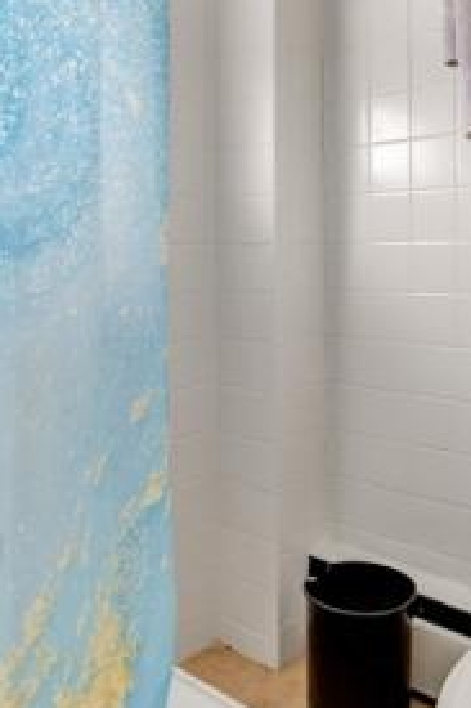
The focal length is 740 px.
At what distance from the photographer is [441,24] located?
142cm

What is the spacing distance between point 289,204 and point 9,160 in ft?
3.59

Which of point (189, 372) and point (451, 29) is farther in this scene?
point (189, 372)

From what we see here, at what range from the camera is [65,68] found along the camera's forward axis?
595mm

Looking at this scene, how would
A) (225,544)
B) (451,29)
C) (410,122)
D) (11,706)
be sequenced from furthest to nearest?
(225,544)
(410,122)
(451,29)
(11,706)

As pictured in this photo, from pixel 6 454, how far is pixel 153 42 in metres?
0.37

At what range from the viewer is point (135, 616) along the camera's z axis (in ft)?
2.36

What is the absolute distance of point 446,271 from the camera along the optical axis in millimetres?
1470

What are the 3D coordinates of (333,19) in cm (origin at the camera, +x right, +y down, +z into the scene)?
(22, -77, 163)

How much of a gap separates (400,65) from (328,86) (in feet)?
0.67

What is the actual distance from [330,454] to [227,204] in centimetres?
63

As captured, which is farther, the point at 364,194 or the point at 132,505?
the point at 364,194

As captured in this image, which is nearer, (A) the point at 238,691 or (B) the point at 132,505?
(B) the point at 132,505

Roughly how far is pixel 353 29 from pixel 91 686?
1404mm

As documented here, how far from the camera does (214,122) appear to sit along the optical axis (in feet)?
5.62

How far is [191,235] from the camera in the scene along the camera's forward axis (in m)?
1.70

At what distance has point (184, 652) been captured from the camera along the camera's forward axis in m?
1.79

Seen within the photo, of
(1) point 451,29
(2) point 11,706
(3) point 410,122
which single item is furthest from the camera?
(3) point 410,122

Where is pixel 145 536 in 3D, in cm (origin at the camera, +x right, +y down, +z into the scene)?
(-8, 16, 72)

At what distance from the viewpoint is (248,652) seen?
1.76 metres

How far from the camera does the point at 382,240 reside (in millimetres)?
1581

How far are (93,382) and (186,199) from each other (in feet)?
3.62

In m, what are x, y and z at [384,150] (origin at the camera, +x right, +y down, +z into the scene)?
(0.32, -0.44, 1.55)
